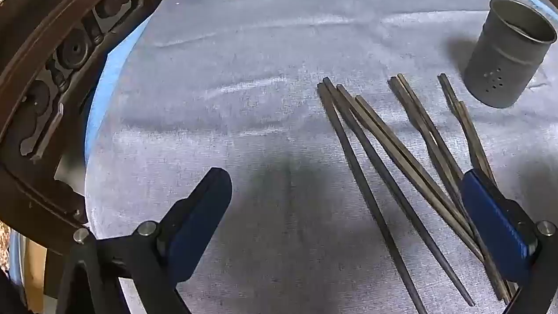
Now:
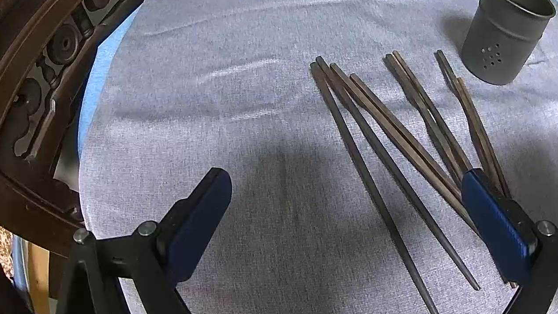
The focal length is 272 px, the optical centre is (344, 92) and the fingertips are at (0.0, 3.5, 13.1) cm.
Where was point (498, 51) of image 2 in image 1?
[499, 76]
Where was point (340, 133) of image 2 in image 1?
[345, 153]
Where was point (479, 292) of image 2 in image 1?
[473, 307]
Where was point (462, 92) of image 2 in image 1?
[464, 115]
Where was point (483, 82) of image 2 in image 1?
[485, 105]
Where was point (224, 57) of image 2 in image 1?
[233, 72]
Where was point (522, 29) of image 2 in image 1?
[523, 54]
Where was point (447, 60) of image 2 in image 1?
[450, 83]
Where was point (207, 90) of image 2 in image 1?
[216, 105]
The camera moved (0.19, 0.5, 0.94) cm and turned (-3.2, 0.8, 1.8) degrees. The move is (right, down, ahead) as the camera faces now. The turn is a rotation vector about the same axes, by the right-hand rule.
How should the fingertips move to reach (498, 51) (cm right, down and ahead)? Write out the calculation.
In image 1: (499, 76)
Lens distortion: too large to triangulate
Depth by eye ≈ 25.0 cm
Right of the camera ≈ 16.2 cm
Down from the camera ≈ -4.3 cm
Offset = (right, down, depth) - fingertips = (16.2, -4.3, 25.0) - (0.0, 3.5, 13.1) = (16.2, -7.8, 11.9) cm
Is that point where the fingertips would close? no
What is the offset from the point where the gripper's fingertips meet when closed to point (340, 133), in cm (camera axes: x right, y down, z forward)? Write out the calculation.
In image 1: (345, 153)
Lens distortion: small
With the camera's turn undone = (345, 153) rotated by (3.2, -0.8, -1.8) degrees = (343, 137)
Shift in y = 137 - 133 = 4 px, too small to triangulate
Depth by eye ≈ 23.6 cm
Right of the camera = (x - centre x) × depth / focal length = (340 - 344) × 23.6 / 272 = -0.3 cm
Down from the camera = (y - centre y) × depth / focal length = (133 - 92) × 23.6 / 272 = 3.6 cm
Offset = (right, down, depth) - fingertips = (-0.3, 3.6, 23.6) - (0.0, 3.5, 13.1) = (-0.3, 0.1, 10.5) cm
Is that point where the fingertips would close? no
